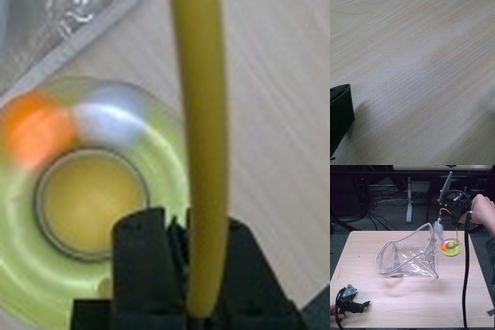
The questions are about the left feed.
Depth check: is the point at [200, 242] in front of the point at [276, 68] from the camera's point of view?
[A] No
[B] Yes
Answer: B
Does the camera see the point at [178, 319] at a greater distance than the point at [301, 239]?
[A] Yes
[B] No
Answer: B
Need depth of the point at [44, 22] from the camera.
[A] 0.204 metres
[B] 0.410 metres
Answer: B
